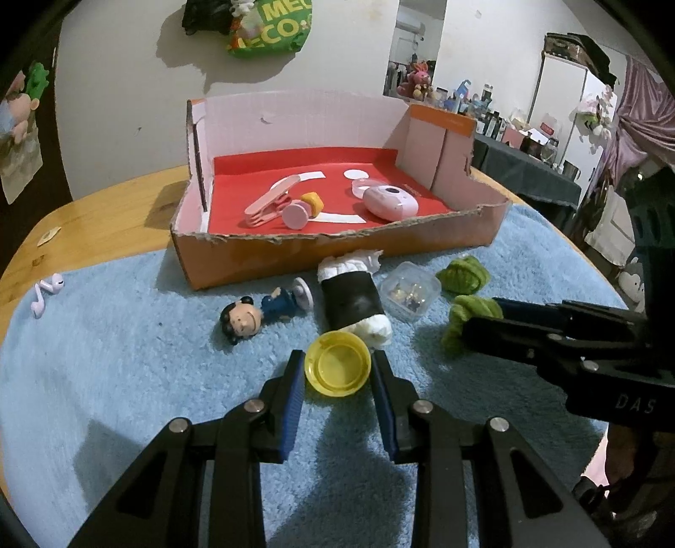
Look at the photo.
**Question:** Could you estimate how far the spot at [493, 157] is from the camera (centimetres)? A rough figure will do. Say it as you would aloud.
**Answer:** Seventy-three centimetres

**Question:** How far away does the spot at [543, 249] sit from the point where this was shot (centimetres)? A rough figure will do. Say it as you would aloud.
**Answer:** Twenty-five centimetres

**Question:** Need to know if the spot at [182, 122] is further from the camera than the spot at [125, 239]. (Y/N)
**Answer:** Y

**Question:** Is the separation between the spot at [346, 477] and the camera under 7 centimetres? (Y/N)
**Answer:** N

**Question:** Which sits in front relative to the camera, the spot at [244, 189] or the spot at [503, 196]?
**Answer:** The spot at [503, 196]

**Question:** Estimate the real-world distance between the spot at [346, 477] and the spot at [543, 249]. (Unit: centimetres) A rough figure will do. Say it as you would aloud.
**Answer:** Thirty-four centimetres

